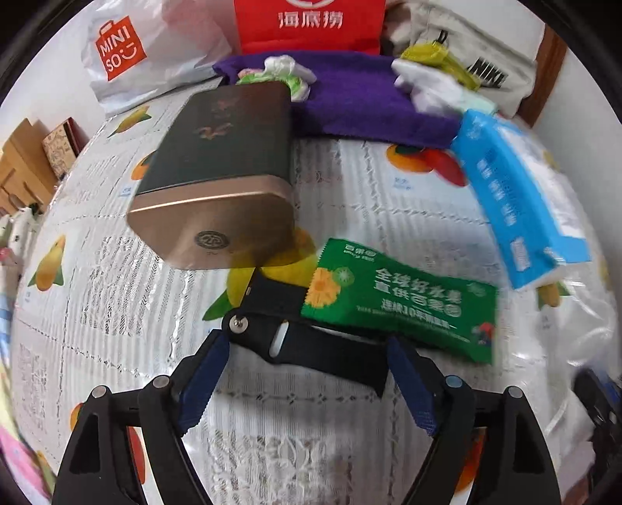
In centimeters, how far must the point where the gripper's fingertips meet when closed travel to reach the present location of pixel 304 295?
2.1

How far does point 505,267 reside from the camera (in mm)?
140

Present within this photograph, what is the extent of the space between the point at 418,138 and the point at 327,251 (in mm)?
147

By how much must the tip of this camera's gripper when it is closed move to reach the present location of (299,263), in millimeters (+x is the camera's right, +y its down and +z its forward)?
(-4, -38, 9)

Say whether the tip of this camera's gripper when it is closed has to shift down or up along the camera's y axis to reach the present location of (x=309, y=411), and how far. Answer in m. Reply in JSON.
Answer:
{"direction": "down", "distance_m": 0.036}

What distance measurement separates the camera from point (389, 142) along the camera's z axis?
187 millimetres

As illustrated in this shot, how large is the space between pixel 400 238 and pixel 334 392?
103mm

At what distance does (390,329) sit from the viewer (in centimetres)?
11.3

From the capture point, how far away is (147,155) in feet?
0.614

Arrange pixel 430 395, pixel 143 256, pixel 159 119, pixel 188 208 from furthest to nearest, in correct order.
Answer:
pixel 159 119 → pixel 143 256 → pixel 188 208 → pixel 430 395

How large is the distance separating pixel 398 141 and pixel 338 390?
0.201 m

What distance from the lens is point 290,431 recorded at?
0.101 meters

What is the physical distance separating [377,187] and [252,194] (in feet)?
0.375

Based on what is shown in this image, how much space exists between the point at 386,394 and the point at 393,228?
0.104 meters

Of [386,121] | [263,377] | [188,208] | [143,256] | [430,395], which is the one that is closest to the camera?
[430,395]

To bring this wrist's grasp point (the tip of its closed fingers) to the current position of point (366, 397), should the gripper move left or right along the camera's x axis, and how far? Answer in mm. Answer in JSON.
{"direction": "right", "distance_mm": 31}

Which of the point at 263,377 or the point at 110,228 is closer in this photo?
the point at 263,377

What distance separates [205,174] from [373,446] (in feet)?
0.502

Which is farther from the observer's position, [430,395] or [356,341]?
[356,341]

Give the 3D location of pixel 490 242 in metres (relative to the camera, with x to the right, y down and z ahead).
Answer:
(0.148, -0.022, 0.150)

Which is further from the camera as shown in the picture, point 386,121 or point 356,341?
point 386,121

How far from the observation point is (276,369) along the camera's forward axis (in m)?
0.114

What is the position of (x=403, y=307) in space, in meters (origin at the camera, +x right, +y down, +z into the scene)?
(0.051, 0.020, 0.118)

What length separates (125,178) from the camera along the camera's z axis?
17.5cm

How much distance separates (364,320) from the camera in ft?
0.375

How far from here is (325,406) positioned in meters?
0.107

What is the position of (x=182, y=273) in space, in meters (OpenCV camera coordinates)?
(-0.078, 0.002, 0.135)
